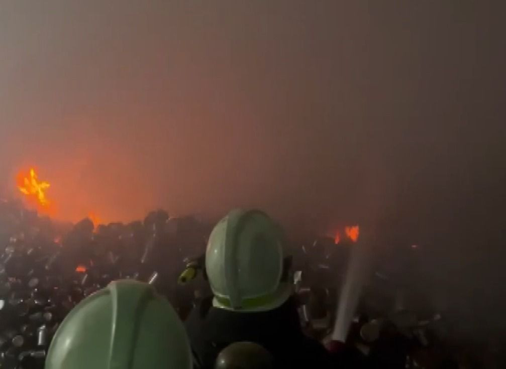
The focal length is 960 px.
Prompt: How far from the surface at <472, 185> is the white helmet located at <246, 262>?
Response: 109.4 cm.

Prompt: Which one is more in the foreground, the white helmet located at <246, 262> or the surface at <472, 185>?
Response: The white helmet located at <246, 262>.

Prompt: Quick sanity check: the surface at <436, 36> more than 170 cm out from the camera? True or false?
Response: True.

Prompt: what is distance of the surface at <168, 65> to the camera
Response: 374.9 cm.

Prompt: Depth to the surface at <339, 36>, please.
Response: 353.0 cm.

